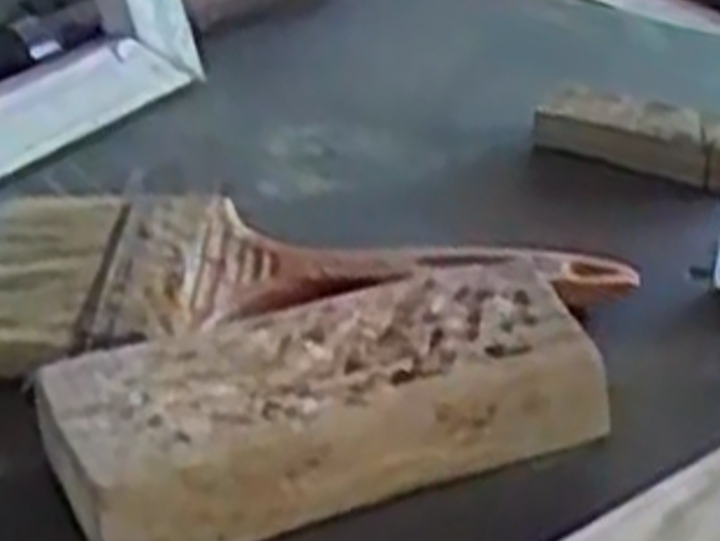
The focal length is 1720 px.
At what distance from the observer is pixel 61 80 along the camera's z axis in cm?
58.8

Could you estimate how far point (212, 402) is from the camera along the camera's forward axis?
0.416 m

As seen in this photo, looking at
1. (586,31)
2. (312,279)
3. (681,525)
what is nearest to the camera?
(681,525)

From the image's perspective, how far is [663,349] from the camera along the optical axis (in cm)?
47.8

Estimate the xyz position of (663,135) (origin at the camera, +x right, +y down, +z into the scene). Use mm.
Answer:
(100, -44, 560)

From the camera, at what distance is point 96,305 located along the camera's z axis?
48.4 centimetres

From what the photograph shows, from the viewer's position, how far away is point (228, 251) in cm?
50.3

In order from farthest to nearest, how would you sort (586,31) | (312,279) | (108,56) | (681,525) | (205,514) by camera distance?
(586,31), (108,56), (312,279), (205,514), (681,525)

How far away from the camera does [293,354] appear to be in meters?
0.435

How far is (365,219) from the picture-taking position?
565 millimetres

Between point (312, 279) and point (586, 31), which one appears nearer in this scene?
point (312, 279)

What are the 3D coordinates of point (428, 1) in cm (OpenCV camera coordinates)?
(2.9, -11.3, 71.8)

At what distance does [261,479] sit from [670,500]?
0.095 meters

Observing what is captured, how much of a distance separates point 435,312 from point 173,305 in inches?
3.00

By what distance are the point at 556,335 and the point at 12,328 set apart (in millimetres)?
149

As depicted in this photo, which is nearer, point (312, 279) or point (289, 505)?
point (289, 505)

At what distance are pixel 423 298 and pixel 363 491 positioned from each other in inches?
2.40

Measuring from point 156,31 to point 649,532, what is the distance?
0.323 metres

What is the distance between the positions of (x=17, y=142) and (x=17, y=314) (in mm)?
102

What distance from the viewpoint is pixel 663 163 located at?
0.557m

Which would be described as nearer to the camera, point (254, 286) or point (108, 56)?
point (254, 286)

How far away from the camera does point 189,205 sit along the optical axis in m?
0.528

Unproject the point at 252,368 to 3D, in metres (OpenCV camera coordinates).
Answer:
(-0.026, 0.024, 0.431)
